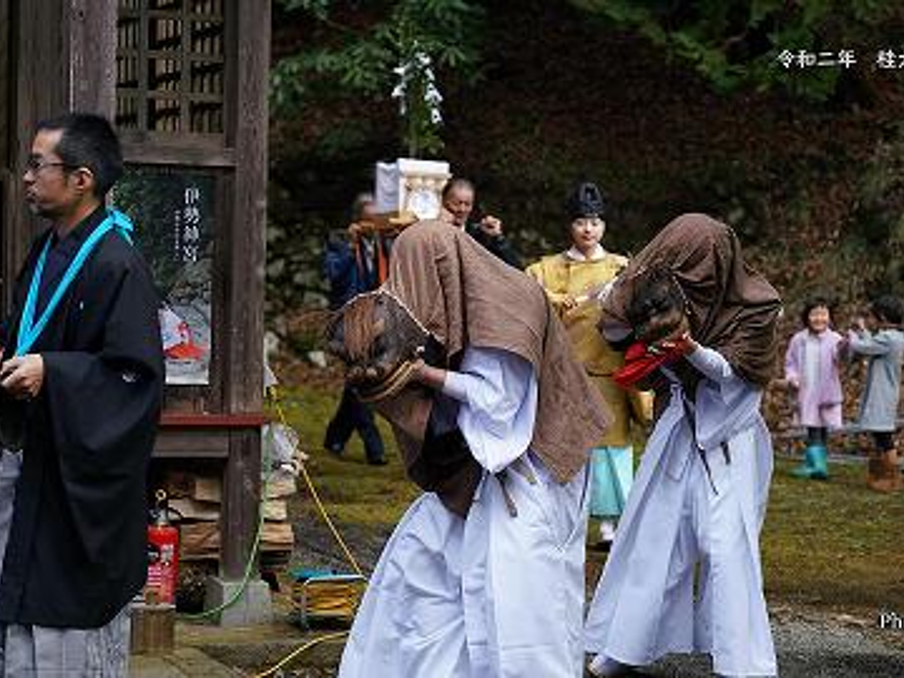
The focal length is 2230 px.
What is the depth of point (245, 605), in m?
9.828
